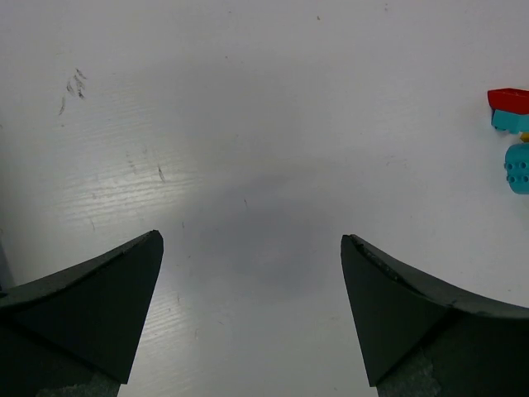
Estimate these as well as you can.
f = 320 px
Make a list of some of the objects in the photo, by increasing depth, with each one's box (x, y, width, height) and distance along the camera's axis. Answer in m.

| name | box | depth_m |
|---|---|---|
| red block | [488, 88, 41, 27] | 0.353 |
| teal block | [492, 110, 37, 24] | 0.356 |
| teal block | [504, 143, 25, 51] | 0.374 |

